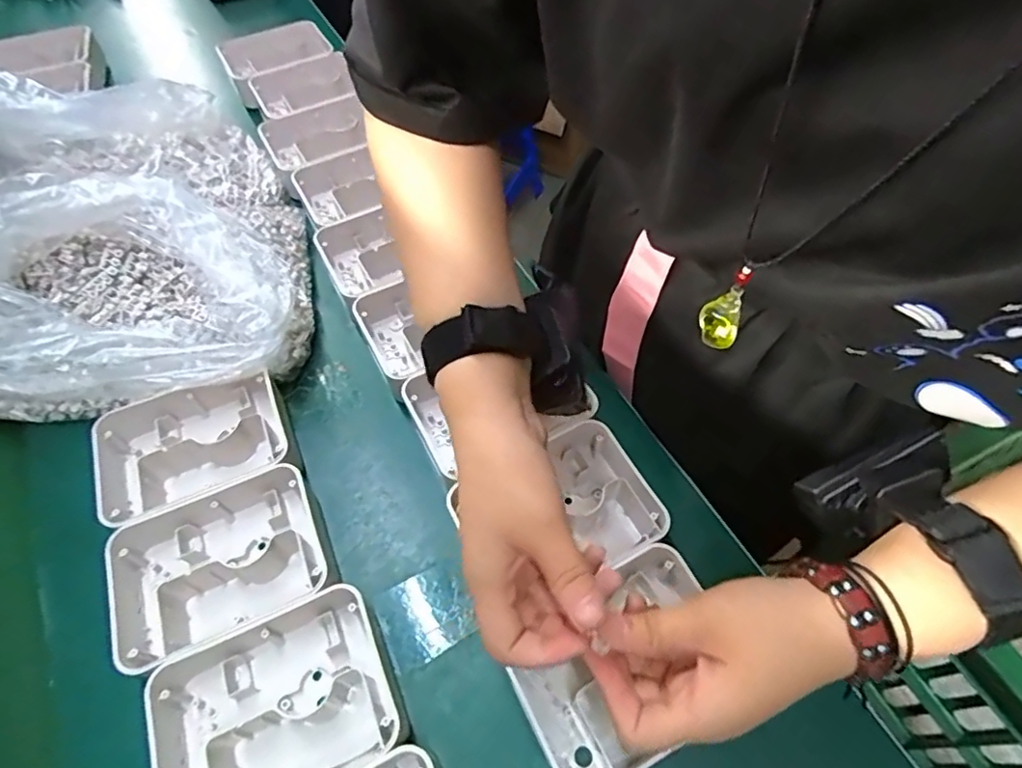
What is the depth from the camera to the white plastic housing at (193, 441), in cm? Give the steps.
Edge pixels: (95, 479), (282, 406)
Actual span across the view ≈ 15.0 cm
Span in pixels = √((282 − 95)² + (479 − 406)²) = 201 px
Focal length ≈ 590 px
Distance = focal length × actual span / span in pixels = 590 × 15.0 / 201 = 44.0 cm
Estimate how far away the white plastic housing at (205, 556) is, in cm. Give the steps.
Edge pixels: (109, 609), (320, 525)
Actual span across the view ≈ 15.1 cm
Span in pixels = √((320 − 109)² + (609 − 525)²) = 227 px
Distance = focal length × actual span / span in pixels = 590 × 15.1 / 227 = 39.2 cm
